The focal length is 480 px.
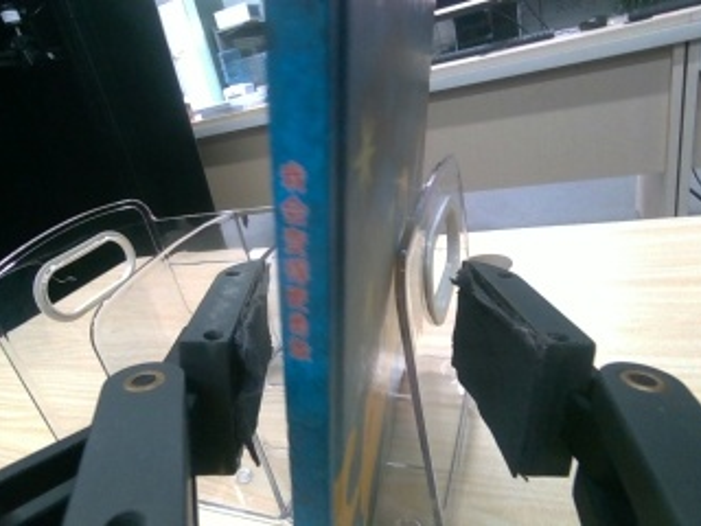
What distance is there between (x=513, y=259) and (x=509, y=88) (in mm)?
1100

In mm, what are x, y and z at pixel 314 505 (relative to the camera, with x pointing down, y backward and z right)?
(35, -68, -5)

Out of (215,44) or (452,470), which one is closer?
(452,470)

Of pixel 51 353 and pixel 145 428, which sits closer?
pixel 145 428

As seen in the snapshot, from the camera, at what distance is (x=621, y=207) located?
6.023 feet

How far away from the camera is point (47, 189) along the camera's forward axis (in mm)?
1343

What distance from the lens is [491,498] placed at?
0.23m

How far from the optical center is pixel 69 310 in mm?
290

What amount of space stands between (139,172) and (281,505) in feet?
4.72

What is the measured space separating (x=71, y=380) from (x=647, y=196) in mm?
1849

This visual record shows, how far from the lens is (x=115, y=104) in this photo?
139.0 cm

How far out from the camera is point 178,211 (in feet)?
4.96

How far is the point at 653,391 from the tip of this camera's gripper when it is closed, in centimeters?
6.1

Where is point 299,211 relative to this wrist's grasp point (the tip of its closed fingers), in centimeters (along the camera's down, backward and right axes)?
(-1.4, 6.4, -0.6)

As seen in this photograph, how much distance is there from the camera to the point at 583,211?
1.80m

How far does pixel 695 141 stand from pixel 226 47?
341.4cm

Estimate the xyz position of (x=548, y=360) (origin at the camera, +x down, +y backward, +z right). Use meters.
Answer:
(0.015, -0.073, 0.029)

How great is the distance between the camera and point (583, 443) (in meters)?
0.07

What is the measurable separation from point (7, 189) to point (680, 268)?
148.8 cm

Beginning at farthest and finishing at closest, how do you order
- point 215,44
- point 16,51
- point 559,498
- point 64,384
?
point 215,44 → point 16,51 → point 64,384 → point 559,498

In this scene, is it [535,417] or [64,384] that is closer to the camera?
[535,417]

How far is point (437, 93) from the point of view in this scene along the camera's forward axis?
1438 millimetres

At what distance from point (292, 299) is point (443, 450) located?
0.765 feet

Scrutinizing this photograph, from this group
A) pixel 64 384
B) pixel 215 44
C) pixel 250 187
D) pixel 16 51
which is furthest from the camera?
pixel 215 44

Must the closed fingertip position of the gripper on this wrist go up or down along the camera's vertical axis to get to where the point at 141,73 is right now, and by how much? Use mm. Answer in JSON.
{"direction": "up", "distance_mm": 569}

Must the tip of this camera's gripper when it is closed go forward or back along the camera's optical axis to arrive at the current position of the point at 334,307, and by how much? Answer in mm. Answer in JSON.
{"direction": "back", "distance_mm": 58}

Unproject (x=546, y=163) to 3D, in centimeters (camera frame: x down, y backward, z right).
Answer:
(-29.8, -146.1, 58.3)
